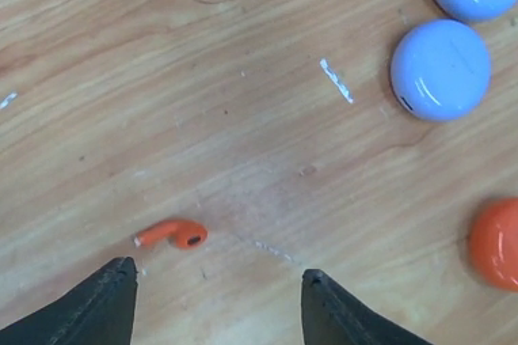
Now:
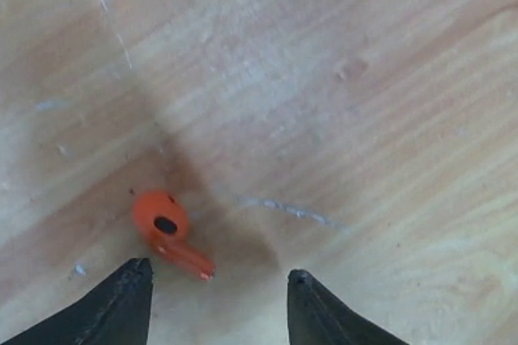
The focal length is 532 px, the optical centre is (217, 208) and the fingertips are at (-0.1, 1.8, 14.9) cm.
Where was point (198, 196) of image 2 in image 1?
[218, 234]
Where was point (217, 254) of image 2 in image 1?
[226, 271]
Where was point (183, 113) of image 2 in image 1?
[213, 185]
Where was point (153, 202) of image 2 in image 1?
[191, 234]
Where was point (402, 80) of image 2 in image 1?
[336, 180]
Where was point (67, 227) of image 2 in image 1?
[140, 244]
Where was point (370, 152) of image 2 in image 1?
[319, 219]
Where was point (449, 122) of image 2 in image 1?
[365, 207]
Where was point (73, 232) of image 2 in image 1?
[143, 248]
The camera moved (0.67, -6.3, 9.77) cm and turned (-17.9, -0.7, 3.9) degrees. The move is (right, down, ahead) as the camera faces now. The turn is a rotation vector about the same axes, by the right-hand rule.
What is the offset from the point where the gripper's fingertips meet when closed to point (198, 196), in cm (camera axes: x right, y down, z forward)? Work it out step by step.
In image 1: (218, 234)
Lens distortion: small
With the camera's turn undone = (218, 234) rotated by (17.9, 0.7, -3.9) degrees = (221, 64)
Disparity in y = 64 − 196 = -132 px
Pixels from centre = 64 − 208 = -144 px
Depth = (focal length × move down − pixels from centre × move ahead) / disparity = (532 × (-6.3) − (-144) × 9.77) / (-132) = (-3351.6 − (-1406.88)) / (-132) = -1944.72 / (-132) = 14.7 cm
Right of the camera = (x − centre x) × depth / focal length = (198 − 217) × 14.7 / 532 = -0.5 cm
Down from the camera = (y − centre y) × depth / focal length = (196 − 208) × 14.7 / 532 = -0.3 cm
From the fingertips = (right, down, depth) − fingertips = (-0.5, -0.3, 14.7) − (-0.1, 1.8, 14.9) = (-0.4, -2.1, -0.2) cm
Between the fingers? no
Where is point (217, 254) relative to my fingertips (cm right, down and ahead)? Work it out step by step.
In image 1: (226, 271)
Lens distortion: small
With the camera's turn undone = (226, 271) rotated by (17.9, 0.7, -3.9) degrees = (231, 102)
Disparity in y = 102 − 254 = -152 px
Pixels from centre = 102 − 208 = -106 px
Depth = (focal length × move down − pixels from centre × move ahead) / disparity = (532 × (-6.3) − (-106) × 9.77) / (-152) = (-3351.6 − (-1035.62)) / (-152) = -2315.98 / (-152) = 15.2 cm
Right of the camera = (x − centre x) × depth / focal length = (217 − 217) × 15.2 / 532 = 0.0 cm
Down from the camera = (y − centre y) × depth / focal length = (254 − 208) × 15.2 / 532 = 1.3 cm
From the fingertips = (right, down, depth) − fingertips = (0.0, 1.3, 15.2) − (-0.1, 1.8, 14.9) = (0.1, -0.5, 0.3) cm
Between the fingers? maybe
